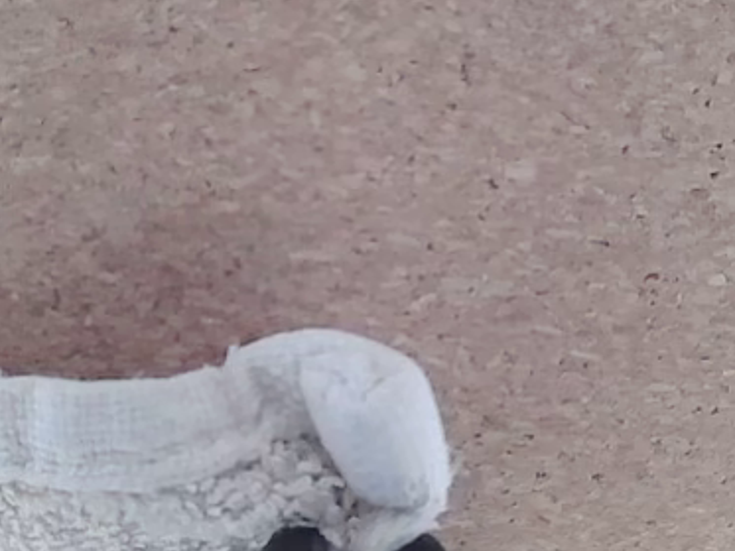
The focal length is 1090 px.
### What is the distance between the camera and the point at (101,398)? Answer in a sentence.
The depth of the point at (101,398) is 9.4 centimetres.

### Compute the depth of the point at (678,124) in camera coordinates. Answer in a sentence.
In this image, the depth of the point at (678,124) is roughly 10.0 centimetres.

### What's the distance to the point at (156,132) from the camera position? Answer in a sentence.
The image puts the point at (156,132) at a depth of 9.5 centimetres.

